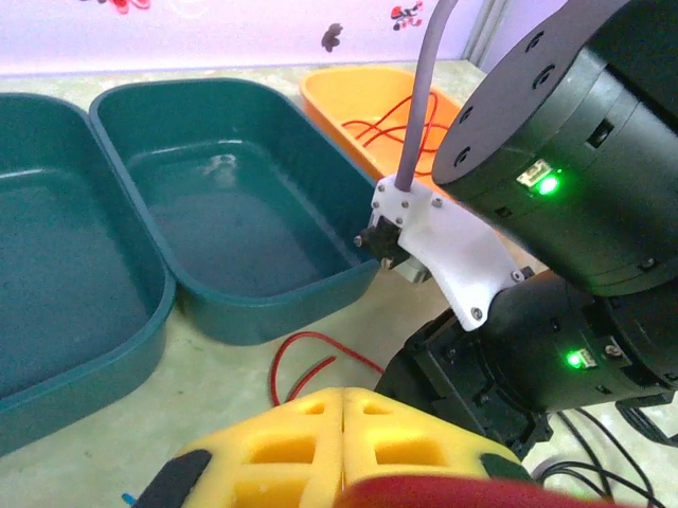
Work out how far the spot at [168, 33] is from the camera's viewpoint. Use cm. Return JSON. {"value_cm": 50.5}
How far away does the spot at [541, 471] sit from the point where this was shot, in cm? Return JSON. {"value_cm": 25.9}
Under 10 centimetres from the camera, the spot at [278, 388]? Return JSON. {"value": false}
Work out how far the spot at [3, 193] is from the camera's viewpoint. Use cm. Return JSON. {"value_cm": 31.3}
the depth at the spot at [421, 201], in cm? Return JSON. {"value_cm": 18.4}
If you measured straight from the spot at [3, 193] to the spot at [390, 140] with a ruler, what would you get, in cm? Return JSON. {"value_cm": 36.9}
